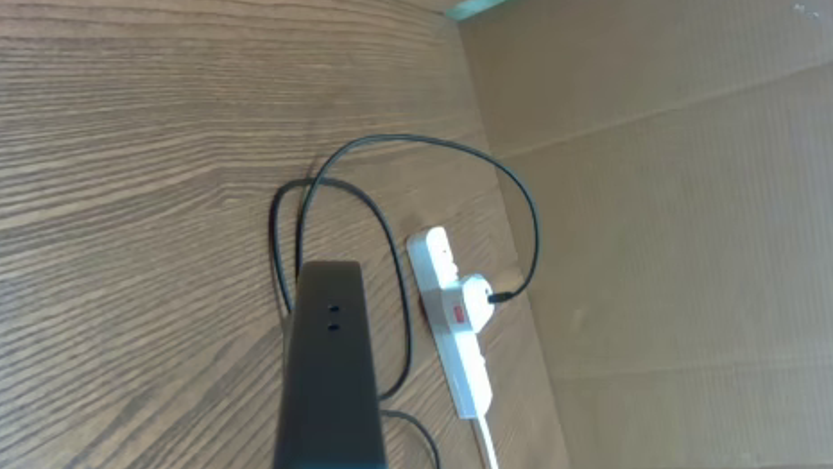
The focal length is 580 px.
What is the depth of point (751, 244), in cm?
78.3
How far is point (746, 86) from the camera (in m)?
0.731
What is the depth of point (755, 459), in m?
0.870
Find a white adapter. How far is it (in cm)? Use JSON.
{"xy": [457, 305], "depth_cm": 57.3}
